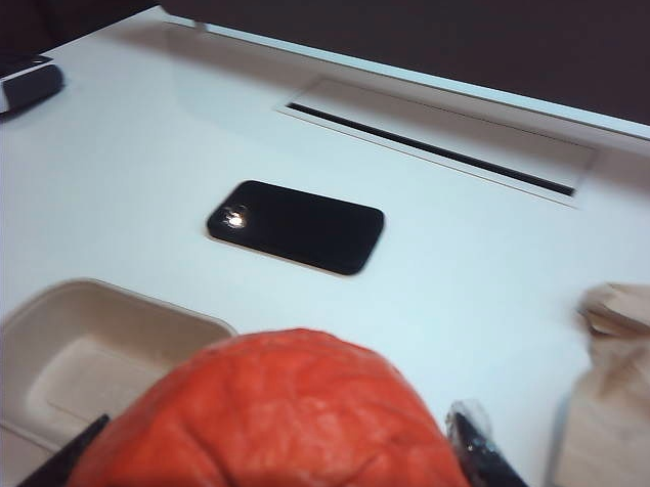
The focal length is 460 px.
From where the picture was taken, point (510, 131) is about 54.3 cm away.
The distance between the camera and point (535, 87) comes out to 53.2 cm.
Comparing how far point (65, 177) and point (442, 212) are from the camera, the nearer is point (442, 212).
The Euclidean distance from point (442, 212) to point (445, 16) measures 24.8 cm.
The direct distance between point (510, 131) and point (535, 87) works out to 5.5 cm.
